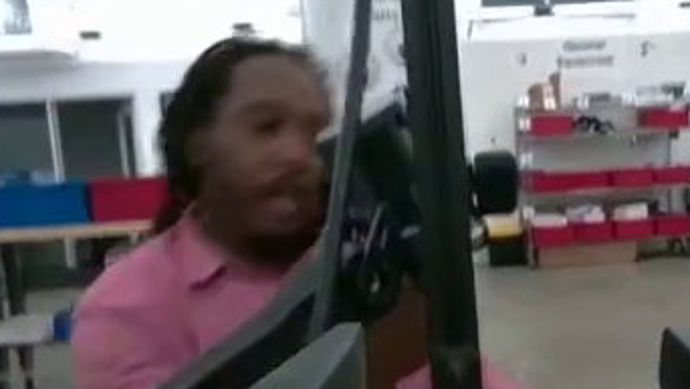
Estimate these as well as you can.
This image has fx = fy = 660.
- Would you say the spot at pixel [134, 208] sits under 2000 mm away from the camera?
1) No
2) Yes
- 1)
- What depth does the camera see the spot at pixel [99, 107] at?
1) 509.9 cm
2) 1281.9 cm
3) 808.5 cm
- 1)
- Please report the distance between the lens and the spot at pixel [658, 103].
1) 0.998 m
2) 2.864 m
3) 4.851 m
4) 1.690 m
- 3)
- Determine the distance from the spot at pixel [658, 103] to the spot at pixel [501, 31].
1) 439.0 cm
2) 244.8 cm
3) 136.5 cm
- 3)
